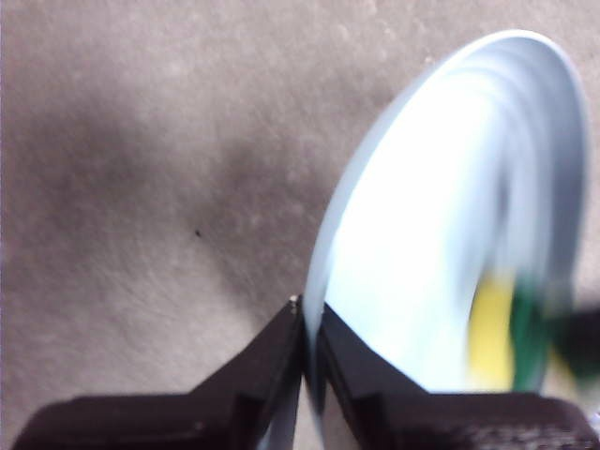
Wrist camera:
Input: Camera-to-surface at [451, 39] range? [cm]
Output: 37 centimetres
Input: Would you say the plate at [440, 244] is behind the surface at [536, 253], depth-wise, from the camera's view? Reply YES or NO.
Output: NO
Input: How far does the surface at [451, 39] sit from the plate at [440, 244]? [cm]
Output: 26 centimetres
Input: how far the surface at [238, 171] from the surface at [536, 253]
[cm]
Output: 18 centimetres
